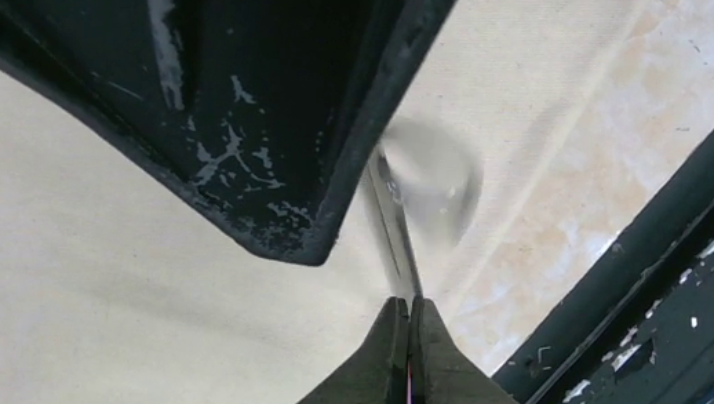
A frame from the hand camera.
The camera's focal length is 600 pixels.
Question: Report the depth value at the spot at pixel column 594, row 153.
1: 0.063 m
2: 0.237 m
3: 0.122 m
4: 0.032 m
Answer: 2

Question: Report the depth value at the spot at pixel column 160, row 339.
1: 0.251 m
2: 0.472 m
Answer: 1

Question: Report the depth value at the spot at pixel column 279, row 135.
1: 0.040 m
2: 0.021 m
3: 0.076 m
Answer: 3

Question: Report the depth value at the spot at pixel column 236, row 62.
1: 0.068 m
2: 0.034 m
3: 0.017 m
4: 0.009 m
Answer: 1

Question: Report the depth value at the spot at pixel column 323, row 93.
1: 0.151 m
2: 0.070 m
3: 0.033 m
Answer: 2

Question: Report the depth value at the spot at pixel column 356, row 284.
1: 0.121 m
2: 0.059 m
3: 0.248 m
Answer: 3

Question: How much distance separates the camera from the spot at pixel column 269, row 199?
1: 0.022 m
2: 0.086 m
3: 0.168 m
4: 0.044 m
Answer: 2

Question: Next, the distance between the spot at pixel column 160, row 339 and the spot at pixel column 594, row 153.
1: 0.194 m
2: 0.069 m
3: 0.116 m
4: 0.041 m
Answer: 1

